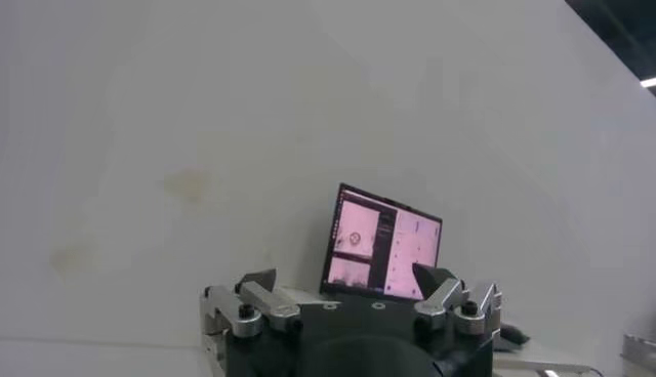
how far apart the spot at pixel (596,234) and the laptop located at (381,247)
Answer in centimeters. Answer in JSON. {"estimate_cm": 121.1}
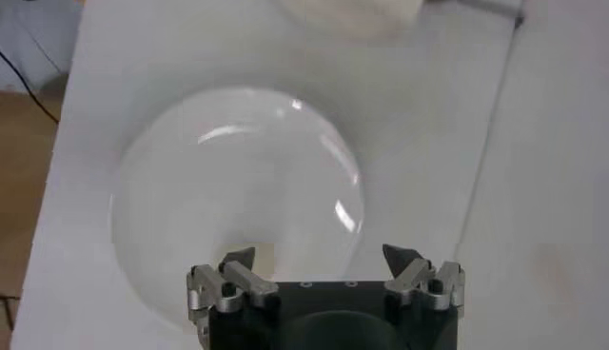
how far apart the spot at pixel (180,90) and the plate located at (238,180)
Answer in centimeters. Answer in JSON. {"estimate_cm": 12.6}
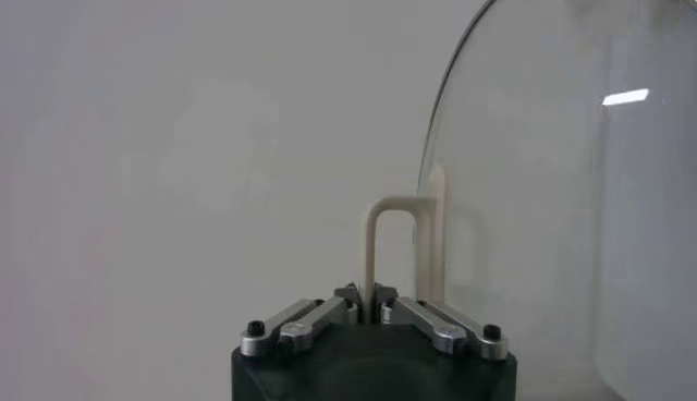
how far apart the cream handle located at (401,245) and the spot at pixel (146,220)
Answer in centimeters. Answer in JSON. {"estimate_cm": 38.7}
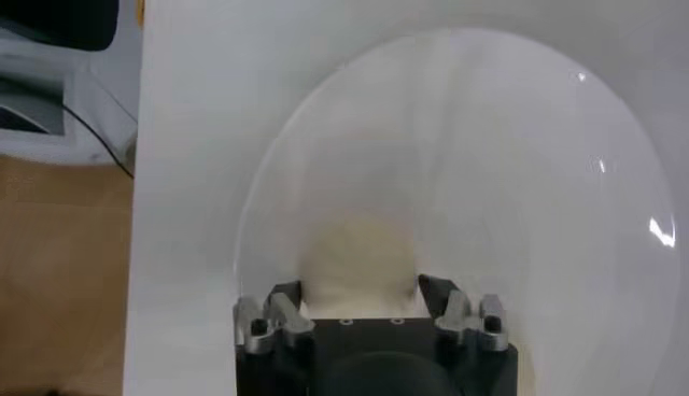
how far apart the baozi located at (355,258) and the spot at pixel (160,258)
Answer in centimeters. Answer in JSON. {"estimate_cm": 12.5}
